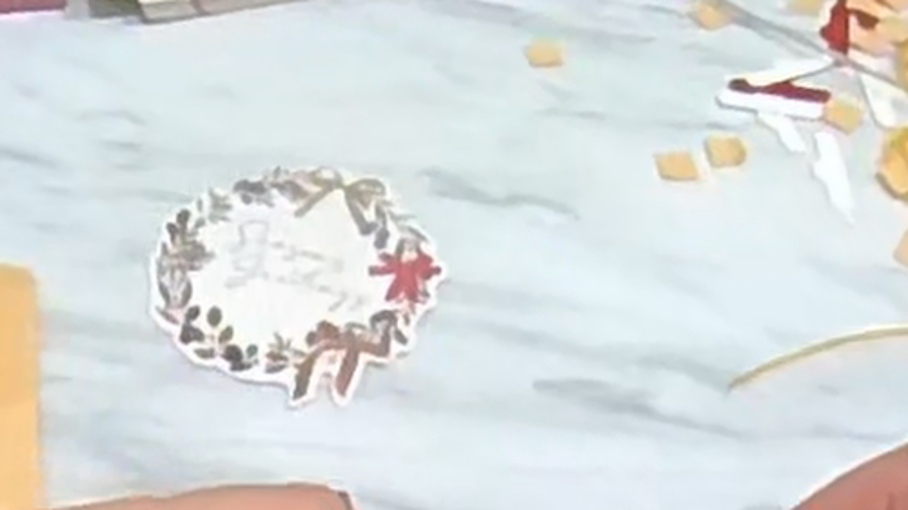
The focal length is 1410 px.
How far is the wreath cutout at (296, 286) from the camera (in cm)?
34.8
